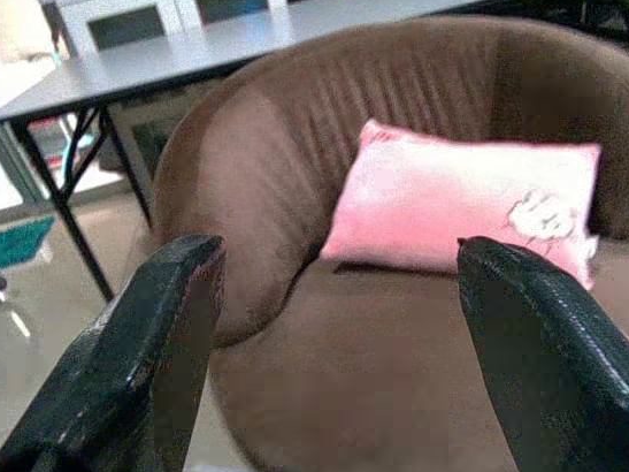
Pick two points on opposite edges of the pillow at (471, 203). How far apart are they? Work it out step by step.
True span ≈ 35.6 cm
Opposite edges: (344, 189), (587, 216)
Apparent span = sqrt((587 - 344)^2 + (216 - 189)^2) = 244 px
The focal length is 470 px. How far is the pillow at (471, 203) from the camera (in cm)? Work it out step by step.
Depth = focal length * true span / apparent span = 470 * 35.6 / 244 = 68.6 cm
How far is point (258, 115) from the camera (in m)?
0.824
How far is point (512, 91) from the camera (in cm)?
83.4
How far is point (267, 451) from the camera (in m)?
0.598
